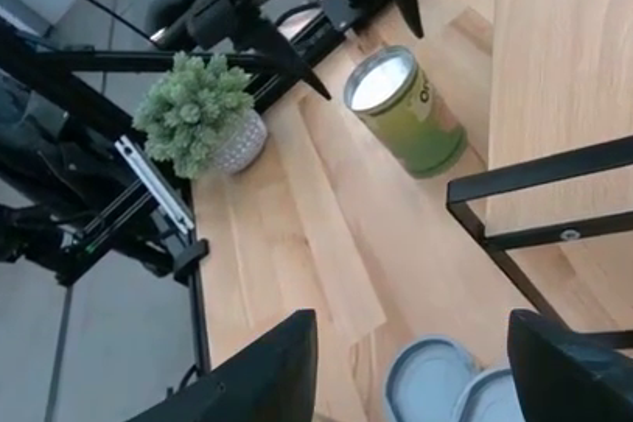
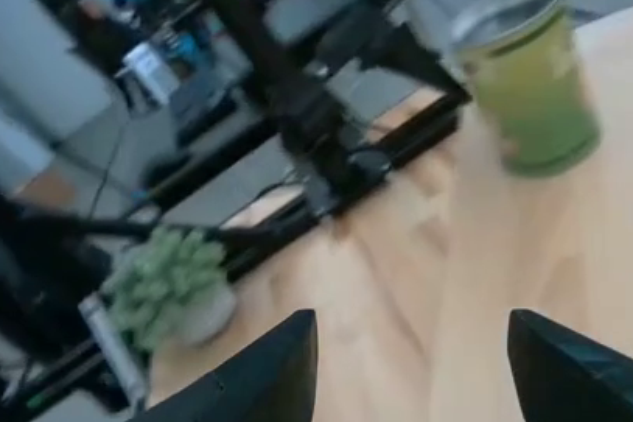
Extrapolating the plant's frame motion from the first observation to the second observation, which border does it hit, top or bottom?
bottom

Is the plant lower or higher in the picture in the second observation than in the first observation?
lower

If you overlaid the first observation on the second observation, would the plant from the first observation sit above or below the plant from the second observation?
above

